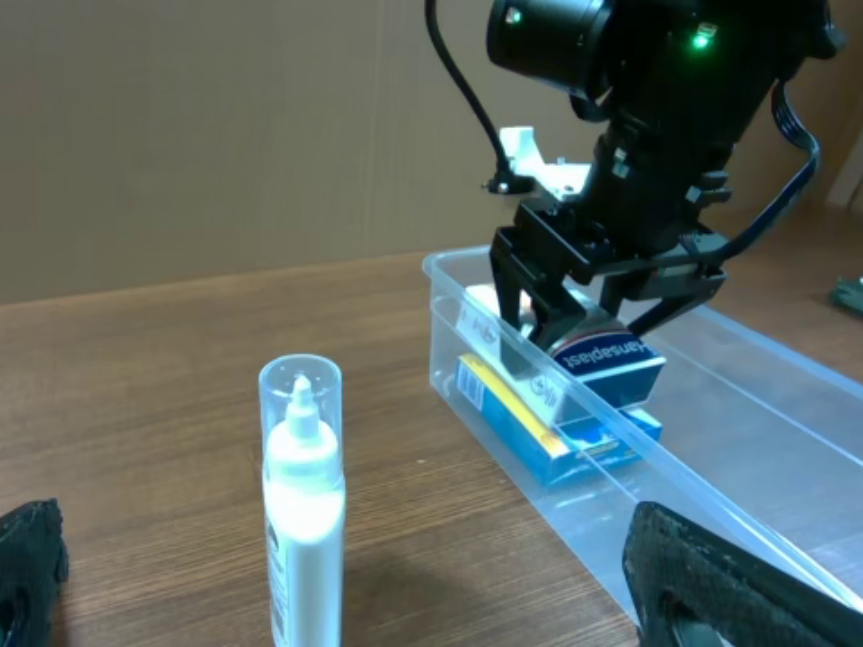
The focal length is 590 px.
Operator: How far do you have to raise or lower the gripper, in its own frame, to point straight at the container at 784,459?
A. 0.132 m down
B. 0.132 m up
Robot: A. 0.132 m down
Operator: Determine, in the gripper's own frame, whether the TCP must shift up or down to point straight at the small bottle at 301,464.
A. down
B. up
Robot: A. down
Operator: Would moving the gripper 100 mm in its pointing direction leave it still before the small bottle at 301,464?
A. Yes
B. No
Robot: B. No
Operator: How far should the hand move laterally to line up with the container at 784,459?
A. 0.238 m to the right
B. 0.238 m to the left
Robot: A. 0.238 m to the right
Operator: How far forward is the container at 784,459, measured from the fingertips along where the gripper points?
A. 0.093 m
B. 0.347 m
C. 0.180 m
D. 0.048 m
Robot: C. 0.180 m
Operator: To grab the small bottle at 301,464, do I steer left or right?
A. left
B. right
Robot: A. left
